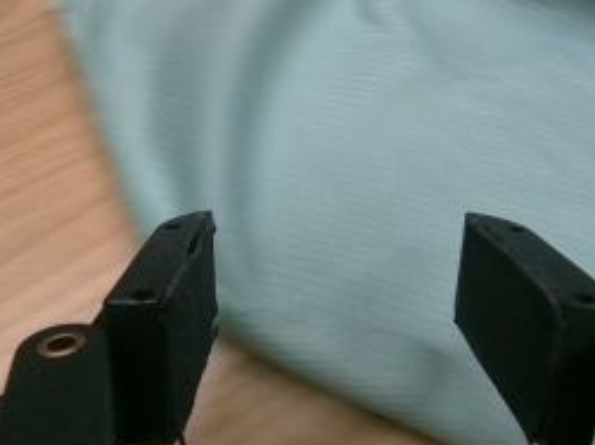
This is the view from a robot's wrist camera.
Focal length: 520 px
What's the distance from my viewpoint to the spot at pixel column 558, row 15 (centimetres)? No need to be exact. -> 19
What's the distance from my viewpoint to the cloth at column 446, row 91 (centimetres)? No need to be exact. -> 17
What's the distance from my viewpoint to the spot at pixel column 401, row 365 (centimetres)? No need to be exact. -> 12
